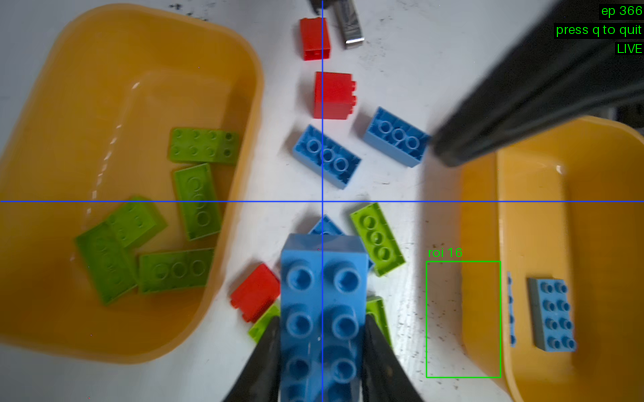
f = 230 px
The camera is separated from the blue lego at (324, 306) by 3 inches.
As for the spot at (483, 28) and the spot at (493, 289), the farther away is the spot at (483, 28).
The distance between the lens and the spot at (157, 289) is 8 inches.
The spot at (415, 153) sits 9 inches from the camera.
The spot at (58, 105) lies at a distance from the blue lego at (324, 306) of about 10 inches.
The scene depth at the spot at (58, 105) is 7 inches.
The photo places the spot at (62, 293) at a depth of 7 inches.
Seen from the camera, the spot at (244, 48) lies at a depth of 7 inches.
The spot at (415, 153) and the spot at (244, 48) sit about 7 inches from each other.
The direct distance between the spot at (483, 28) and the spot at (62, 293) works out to 20 inches.
